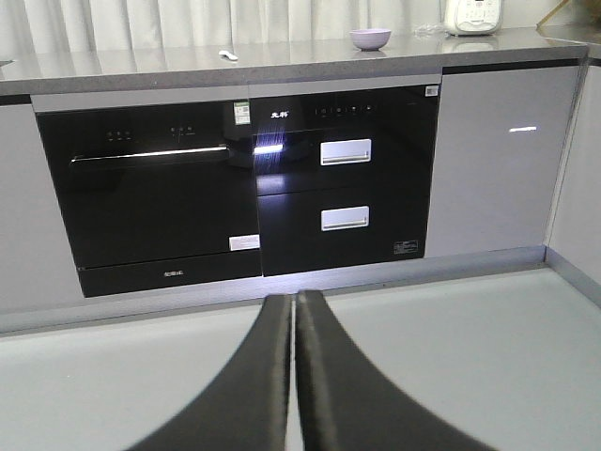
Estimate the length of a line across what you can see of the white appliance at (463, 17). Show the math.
Real size ≈ 19.5 cm
Edges: (444, 17), (500, 17)
Size in the image = 500 - 444 = 56 px
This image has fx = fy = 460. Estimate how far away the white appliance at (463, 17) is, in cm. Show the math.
Depth = focal length × real size / size in the image = 460 × 19.5 / 56 = 160.2 cm
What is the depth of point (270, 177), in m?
1.456
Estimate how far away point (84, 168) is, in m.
1.341
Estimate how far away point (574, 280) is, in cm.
163.5
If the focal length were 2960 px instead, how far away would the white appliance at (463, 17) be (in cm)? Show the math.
Depth = focal length × real size / size in the image = 2960 × 19.5 / 56 = 1030.7 cm
